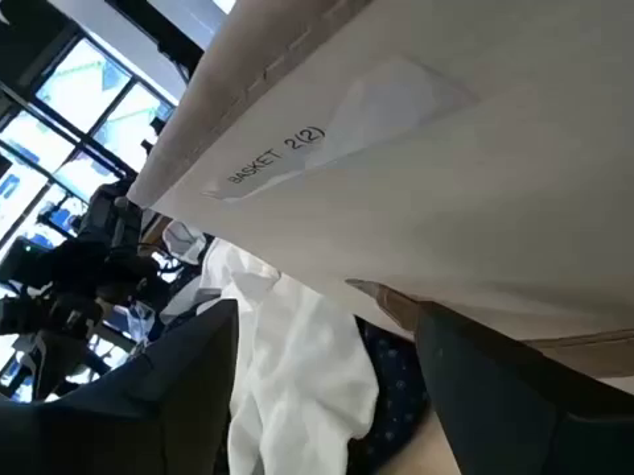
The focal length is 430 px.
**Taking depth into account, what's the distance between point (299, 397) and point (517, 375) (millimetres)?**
Around 196 millimetres, point to point.

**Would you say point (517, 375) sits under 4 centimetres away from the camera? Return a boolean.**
false

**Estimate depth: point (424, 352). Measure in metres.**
Depth: 0.098 metres.

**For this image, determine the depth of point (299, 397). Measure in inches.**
It's roughly 9.6 inches from the lens.

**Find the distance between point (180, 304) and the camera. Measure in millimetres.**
The depth is 509 millimetres.

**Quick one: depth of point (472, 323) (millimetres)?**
Roughly 88 millimetres.

